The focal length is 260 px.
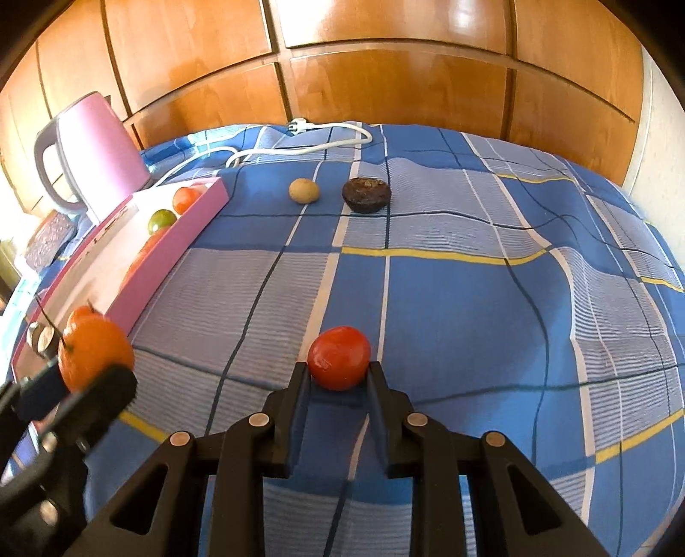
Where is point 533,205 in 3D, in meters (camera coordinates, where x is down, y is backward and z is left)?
(-0.098, -0.207, -0.207)

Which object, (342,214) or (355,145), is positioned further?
(355,145)

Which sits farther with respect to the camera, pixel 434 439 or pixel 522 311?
pixel 522 311

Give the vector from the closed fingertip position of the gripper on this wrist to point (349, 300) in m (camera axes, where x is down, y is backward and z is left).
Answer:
(-0.035, -0.031, -0.006)

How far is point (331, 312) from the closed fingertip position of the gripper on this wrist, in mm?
39

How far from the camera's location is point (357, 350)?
0.372 feet

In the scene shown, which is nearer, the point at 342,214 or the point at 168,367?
the point at 168,367

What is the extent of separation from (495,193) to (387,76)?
0.897 feet

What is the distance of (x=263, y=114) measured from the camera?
0.380m

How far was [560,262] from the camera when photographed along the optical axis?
138 millimetres

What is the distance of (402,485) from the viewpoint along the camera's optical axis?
90mm

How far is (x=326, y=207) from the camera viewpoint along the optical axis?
0.231 m

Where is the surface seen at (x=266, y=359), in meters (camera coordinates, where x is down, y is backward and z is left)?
(0.033, -0.138, 0.038)

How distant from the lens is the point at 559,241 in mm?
155

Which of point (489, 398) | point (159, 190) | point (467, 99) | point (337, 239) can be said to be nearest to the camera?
point (489, 398)

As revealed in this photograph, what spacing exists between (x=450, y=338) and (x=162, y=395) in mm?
171

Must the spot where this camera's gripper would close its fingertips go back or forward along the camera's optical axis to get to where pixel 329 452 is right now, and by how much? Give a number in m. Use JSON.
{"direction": "back", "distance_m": 0.026}

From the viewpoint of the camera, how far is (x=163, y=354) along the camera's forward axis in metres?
0.144

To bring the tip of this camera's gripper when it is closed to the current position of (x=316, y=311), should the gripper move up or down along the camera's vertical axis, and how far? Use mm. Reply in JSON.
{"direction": "up", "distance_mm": 29}

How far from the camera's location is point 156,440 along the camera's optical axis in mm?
107

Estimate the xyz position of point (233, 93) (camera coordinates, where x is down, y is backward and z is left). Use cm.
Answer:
(-37.4, -34.5, 18.9)

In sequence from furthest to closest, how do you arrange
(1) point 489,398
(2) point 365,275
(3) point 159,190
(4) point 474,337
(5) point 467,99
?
(5) point 467,99
(3) point 159,190
(2) point 365,275
(4) point 474,337
(1) point 489,398

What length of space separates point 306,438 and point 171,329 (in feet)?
0.393

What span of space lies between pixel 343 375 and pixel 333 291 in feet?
0.224

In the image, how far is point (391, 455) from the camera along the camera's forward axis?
0.068 m

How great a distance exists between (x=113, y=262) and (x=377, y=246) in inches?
11.36

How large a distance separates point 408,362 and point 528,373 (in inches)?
2.66
